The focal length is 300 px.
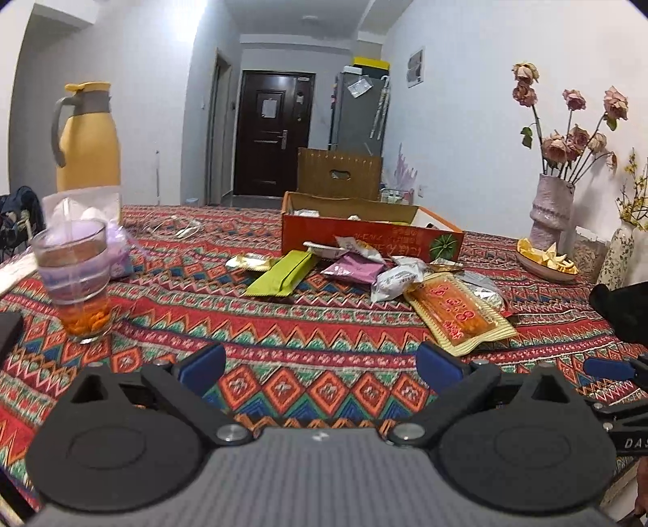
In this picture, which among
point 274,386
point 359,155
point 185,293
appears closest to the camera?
point 274,386

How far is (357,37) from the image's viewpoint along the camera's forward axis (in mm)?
3038

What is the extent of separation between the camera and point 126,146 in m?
2.34

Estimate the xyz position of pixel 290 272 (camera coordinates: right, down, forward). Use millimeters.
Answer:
(-40, 3, 387)

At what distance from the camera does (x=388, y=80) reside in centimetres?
272.5

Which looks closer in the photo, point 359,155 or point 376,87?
point 359,155

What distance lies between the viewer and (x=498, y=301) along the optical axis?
34.8 centimetres

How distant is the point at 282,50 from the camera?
12.711ft

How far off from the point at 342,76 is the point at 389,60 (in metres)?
0.61

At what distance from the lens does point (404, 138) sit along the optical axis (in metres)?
2.35

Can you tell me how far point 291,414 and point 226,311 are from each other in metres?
0.16

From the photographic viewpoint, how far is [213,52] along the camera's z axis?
8.659 feet

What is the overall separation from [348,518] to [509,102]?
4.847 feet

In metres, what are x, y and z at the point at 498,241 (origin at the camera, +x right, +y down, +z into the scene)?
(0.529, -0.086, 0.794)

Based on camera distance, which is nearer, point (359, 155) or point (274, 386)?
point (274, 386)

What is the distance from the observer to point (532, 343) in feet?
1.01

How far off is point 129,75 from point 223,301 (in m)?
3.12

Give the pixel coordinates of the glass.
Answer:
(75,280)

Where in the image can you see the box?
(373, 239)
